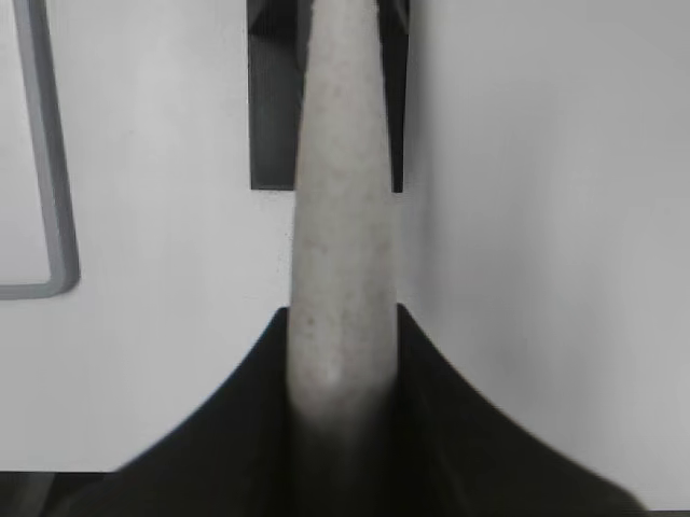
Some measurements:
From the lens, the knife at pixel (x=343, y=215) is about 0.075 metres away.
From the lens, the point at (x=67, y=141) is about 0.264 metres away.
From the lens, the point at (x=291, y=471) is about 0.083 metres away.
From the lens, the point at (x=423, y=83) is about 0.268 metres away.
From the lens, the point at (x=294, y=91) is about 0.260 metres away.
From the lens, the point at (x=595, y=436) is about 0.309 metres away.
